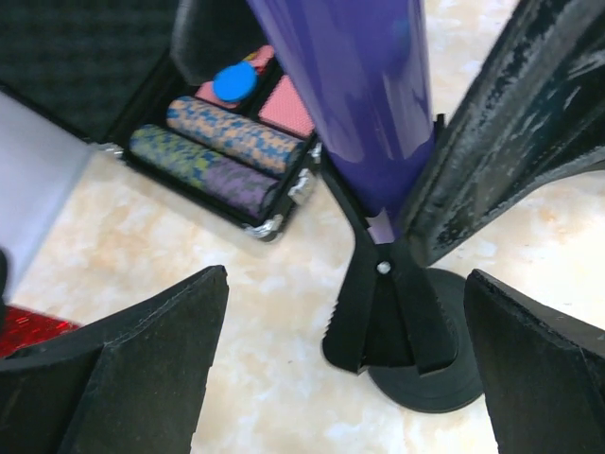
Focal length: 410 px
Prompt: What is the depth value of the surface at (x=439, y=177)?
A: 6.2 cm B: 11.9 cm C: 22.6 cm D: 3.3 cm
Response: A

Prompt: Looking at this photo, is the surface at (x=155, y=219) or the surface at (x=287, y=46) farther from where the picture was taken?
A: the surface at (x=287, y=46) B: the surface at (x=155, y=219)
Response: B

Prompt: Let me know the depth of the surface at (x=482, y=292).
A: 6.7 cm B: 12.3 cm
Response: B

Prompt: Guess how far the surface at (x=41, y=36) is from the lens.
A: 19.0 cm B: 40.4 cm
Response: B

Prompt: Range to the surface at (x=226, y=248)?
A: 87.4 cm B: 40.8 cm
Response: B

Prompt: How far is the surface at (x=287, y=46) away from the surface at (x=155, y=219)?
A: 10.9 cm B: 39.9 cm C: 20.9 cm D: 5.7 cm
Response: B

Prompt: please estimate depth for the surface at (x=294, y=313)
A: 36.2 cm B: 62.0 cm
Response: A

